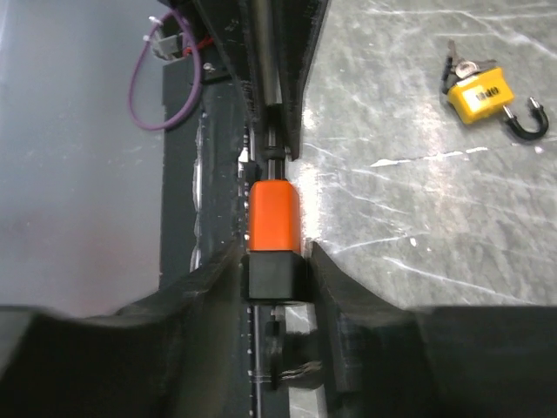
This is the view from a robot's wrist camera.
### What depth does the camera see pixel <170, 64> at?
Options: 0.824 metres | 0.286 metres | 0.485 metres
0.485 metres

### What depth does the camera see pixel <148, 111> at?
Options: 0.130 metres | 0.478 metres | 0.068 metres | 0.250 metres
0.478 metres

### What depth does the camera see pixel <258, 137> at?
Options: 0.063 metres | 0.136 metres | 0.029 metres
0.136 metres

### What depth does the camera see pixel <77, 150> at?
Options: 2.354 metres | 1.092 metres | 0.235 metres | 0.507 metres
0.507 metres

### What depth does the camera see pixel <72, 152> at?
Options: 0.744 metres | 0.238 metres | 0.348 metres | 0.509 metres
0.509 metres

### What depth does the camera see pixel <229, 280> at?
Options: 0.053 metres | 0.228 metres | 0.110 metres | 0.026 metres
0.110 metres

